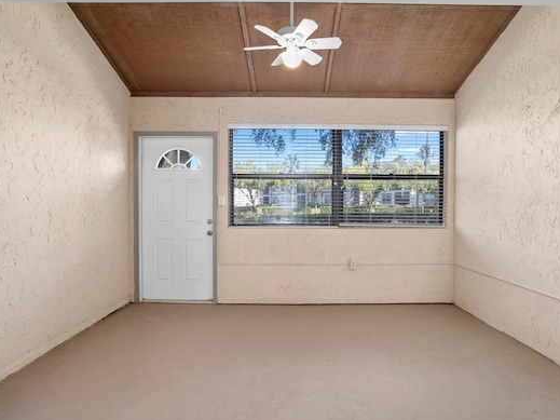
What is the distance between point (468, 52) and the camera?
3.57 m

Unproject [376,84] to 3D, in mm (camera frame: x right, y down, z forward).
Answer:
(1122, -1455, 4068)

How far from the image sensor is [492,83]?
3474mm

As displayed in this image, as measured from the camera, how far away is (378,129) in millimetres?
4256

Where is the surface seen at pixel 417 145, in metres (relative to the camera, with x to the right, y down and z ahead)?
(1.70, -0.80, 4.29)

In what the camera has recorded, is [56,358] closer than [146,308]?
Yes

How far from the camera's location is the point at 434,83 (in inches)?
159

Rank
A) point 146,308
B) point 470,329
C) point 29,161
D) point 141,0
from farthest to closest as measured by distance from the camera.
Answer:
point 146,308 > point 470,329 > point 29,161 > point 141,0

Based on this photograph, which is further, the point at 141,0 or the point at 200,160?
the point at 200,160

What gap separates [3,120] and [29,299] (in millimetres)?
1322

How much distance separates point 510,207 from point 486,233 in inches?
17.8

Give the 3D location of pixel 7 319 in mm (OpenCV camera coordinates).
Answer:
(-1918, 769, 2499)

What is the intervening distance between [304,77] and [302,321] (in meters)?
2.68

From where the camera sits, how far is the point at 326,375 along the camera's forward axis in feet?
7.96

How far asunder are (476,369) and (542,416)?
557 mm

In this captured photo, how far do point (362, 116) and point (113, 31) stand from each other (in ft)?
9.05

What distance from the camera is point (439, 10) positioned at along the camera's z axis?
3.12 metres

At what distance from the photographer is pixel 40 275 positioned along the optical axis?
282 centimetres

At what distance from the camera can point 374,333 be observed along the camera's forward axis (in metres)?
3.25

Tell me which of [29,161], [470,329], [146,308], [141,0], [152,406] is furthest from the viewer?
[146,308]

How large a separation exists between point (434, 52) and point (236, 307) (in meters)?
3.52

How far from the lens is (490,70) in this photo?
3502 mm

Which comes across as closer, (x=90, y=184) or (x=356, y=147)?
(x=90, y=184)
